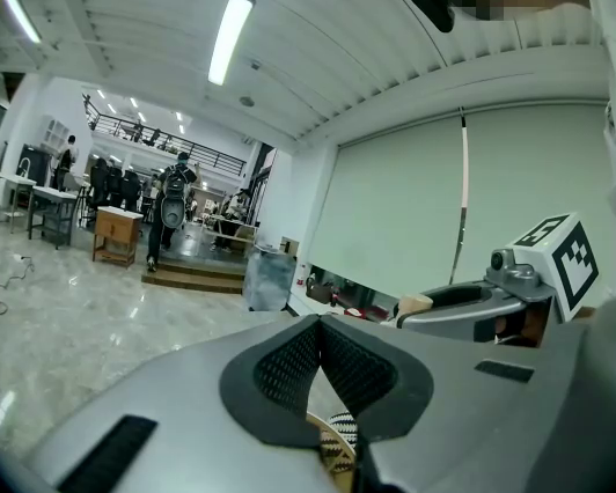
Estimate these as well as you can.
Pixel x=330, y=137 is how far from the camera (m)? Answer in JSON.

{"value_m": 2.225}

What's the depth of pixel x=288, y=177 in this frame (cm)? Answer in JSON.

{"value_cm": 305.5}

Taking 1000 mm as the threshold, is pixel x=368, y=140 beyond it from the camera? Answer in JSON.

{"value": true}

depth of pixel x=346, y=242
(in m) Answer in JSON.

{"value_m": 1.967}

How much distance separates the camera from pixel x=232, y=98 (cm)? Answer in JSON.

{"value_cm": 202.8}

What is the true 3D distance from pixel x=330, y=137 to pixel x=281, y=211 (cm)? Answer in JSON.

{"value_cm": 146.4}

